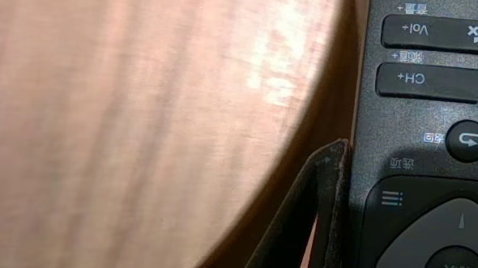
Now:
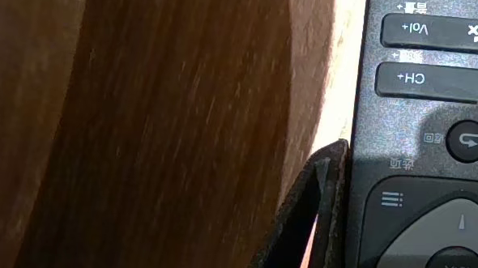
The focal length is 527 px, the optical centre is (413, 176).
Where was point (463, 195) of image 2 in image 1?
moved
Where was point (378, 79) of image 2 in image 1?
moved
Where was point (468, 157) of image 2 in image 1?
moved
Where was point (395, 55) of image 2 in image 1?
moved
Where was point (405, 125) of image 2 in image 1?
moved
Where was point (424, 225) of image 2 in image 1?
moved
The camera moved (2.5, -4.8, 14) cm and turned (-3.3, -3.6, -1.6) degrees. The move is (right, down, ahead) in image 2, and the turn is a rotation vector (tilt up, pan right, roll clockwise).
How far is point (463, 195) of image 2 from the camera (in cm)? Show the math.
Match in image 1: it moved, so can't triangulate
Estimated depth ≈ 8.8 cm
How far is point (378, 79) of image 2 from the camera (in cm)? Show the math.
Match in image 1: it moved, so can't triangulate
Estimated depth ≈ 9.1 cm
